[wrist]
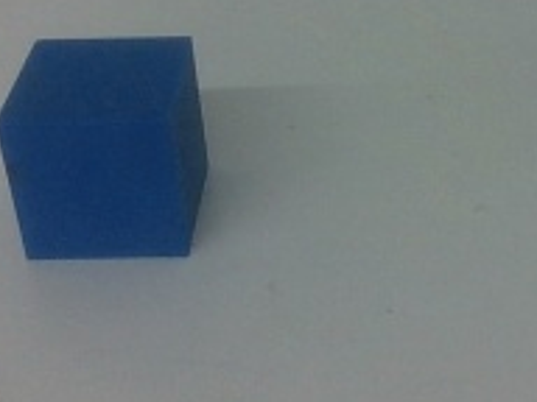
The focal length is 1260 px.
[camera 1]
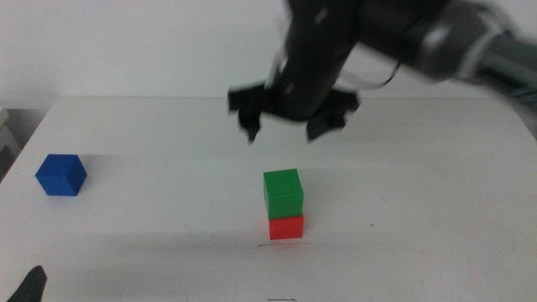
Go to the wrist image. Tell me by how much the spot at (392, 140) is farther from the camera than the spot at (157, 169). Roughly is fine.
approx. 7 cm

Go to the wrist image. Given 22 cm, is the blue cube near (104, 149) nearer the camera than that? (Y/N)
N

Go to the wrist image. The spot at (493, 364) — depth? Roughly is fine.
approx. 35 cm

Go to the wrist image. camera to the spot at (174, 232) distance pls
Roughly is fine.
approx. 39 cm

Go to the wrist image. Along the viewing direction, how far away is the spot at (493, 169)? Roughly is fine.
approx. 42 cm

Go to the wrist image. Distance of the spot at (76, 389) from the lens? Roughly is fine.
approx. 35 cm

